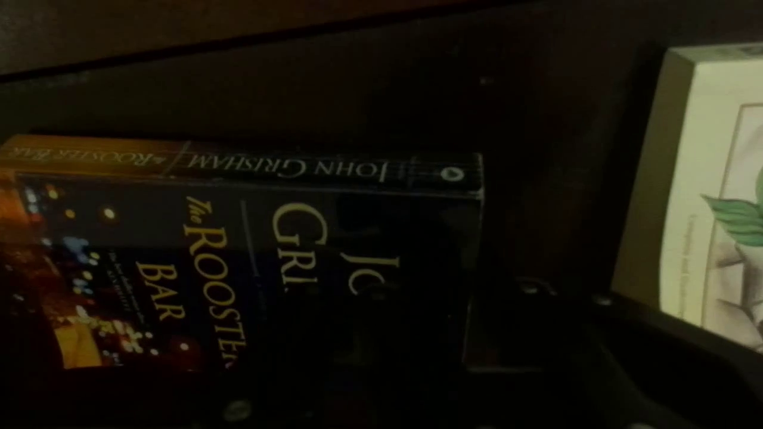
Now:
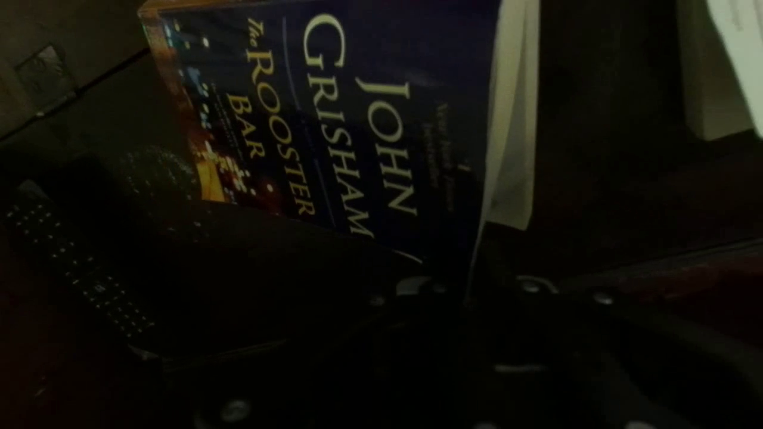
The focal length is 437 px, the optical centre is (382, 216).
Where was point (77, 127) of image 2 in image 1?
out of view
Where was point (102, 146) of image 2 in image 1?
out of view
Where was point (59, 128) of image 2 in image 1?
out of view
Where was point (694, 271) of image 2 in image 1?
out of view
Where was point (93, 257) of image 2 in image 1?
out of view
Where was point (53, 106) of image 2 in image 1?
out of view
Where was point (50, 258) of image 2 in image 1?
out of view
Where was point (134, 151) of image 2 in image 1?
out of view
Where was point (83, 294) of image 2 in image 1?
out of view
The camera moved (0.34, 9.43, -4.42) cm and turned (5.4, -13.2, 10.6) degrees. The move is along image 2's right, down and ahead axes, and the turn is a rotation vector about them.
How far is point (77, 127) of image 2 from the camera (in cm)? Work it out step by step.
In image 1: out of view, so can't triangulate
Depth by eye ≈ 30.6 cm
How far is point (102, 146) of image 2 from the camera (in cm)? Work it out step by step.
In image 1: out of view, so can't triangulate
Depth by eye ≈ 30.9 cm
